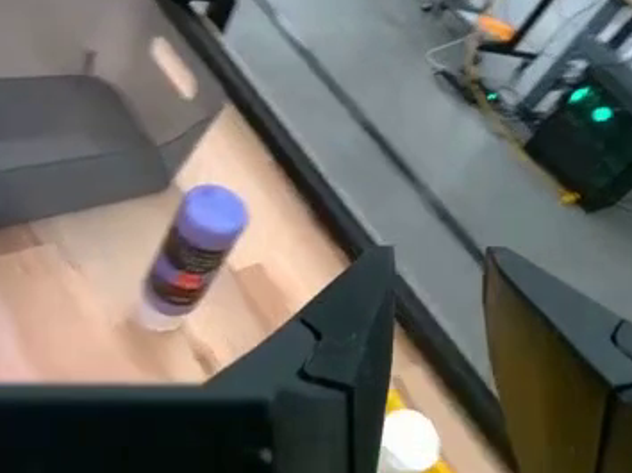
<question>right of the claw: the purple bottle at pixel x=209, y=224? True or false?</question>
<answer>false</answer>
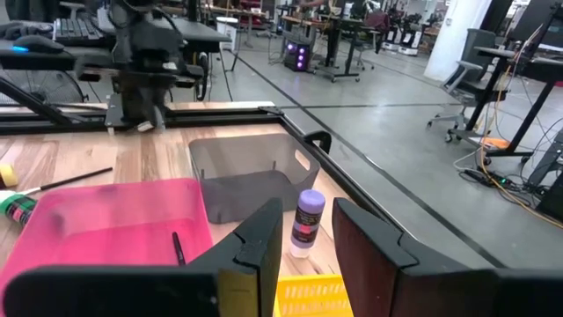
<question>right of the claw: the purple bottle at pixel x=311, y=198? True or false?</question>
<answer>true</answer>
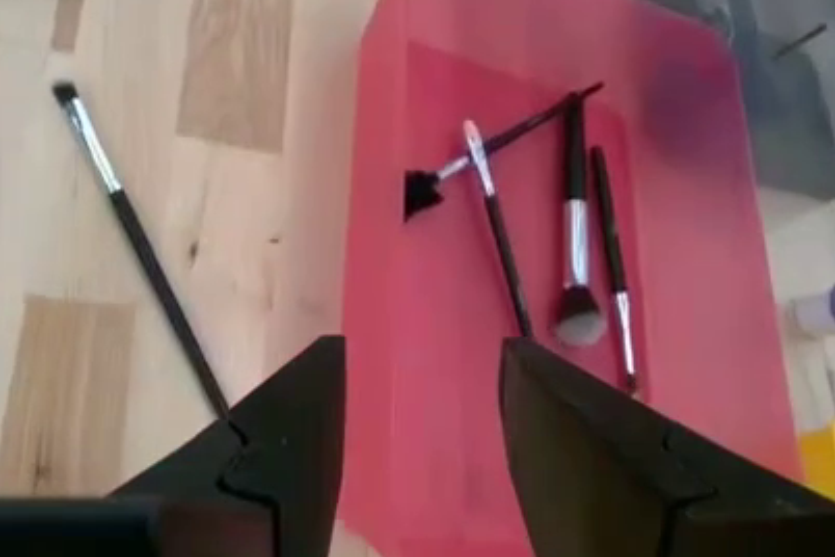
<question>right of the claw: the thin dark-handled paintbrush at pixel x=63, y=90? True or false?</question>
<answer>false</answer>
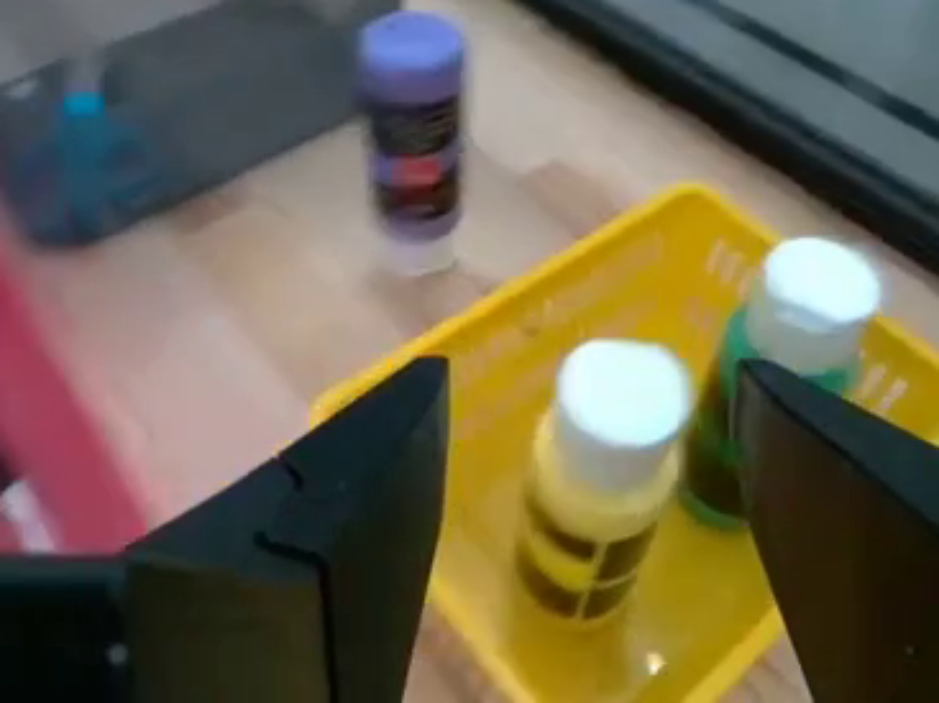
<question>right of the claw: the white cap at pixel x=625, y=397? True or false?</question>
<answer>true</answer>
